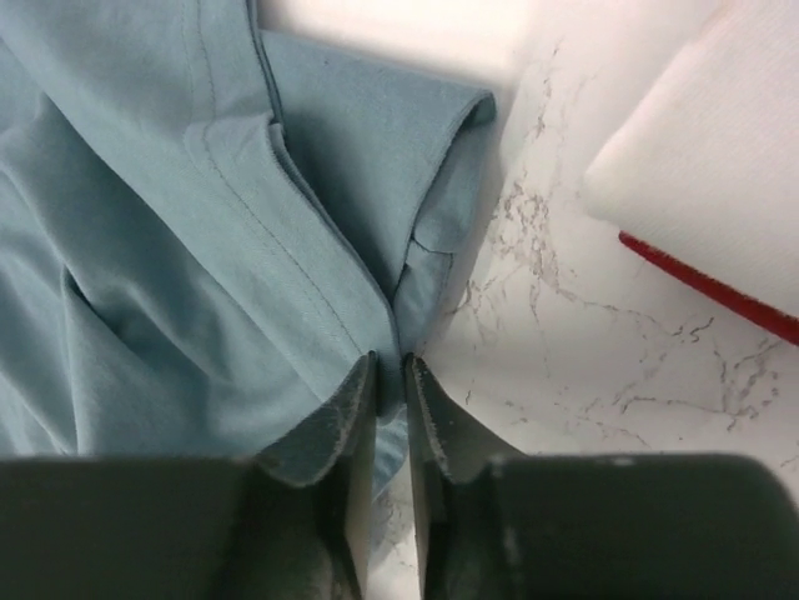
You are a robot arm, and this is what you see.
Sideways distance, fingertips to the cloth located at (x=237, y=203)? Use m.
It's 0.045 metres to the left.
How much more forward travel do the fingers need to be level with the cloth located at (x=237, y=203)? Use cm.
It's 3.5 centimetres.
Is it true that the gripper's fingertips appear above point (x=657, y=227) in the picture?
No.
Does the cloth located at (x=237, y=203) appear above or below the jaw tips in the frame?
In the frame, the cloth located at (x=237, y=203) is above the jaw tips.
